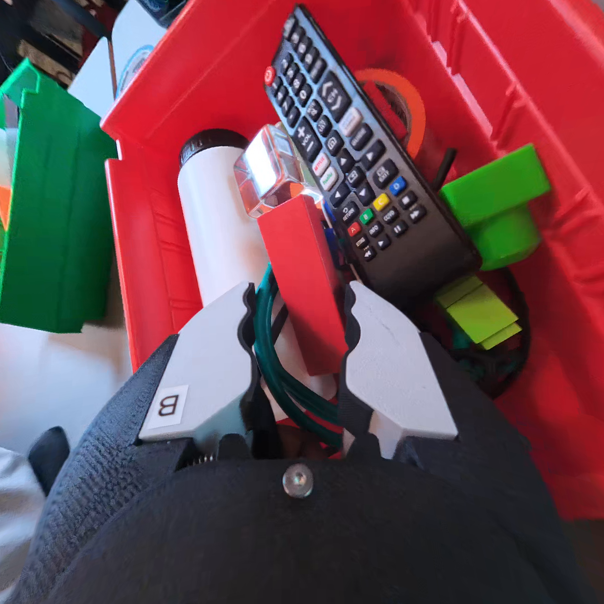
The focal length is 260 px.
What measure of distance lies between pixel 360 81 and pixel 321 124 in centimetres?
7.4

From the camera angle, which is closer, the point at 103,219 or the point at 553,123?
the point at 553,123

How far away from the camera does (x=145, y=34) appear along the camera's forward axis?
36.9cm

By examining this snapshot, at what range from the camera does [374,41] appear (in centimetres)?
17.7

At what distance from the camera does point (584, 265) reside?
0.094 meters

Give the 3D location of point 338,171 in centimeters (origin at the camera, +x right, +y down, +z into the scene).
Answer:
(1.8, -6.4, 12.8)

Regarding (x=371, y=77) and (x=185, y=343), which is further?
(x=371, y=77)

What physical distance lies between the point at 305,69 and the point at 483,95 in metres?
0.086

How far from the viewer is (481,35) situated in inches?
3.93

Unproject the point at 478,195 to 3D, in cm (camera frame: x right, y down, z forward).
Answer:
(6.7, -4.0, 9.9)

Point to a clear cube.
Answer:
[268,169]

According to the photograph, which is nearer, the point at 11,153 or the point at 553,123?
the point at 553,123

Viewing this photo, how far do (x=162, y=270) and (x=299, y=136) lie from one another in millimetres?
125

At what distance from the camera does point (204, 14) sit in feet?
0.496

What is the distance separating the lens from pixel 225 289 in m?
0.158

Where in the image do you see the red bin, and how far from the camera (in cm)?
(512,96), 9.5 cm

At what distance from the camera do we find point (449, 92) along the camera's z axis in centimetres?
13.3

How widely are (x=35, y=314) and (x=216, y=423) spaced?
0.356 m

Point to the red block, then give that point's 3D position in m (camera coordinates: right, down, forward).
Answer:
(301, 282), at (0.000, -0.010, 0.131)

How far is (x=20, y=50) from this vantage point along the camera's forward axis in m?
1.417
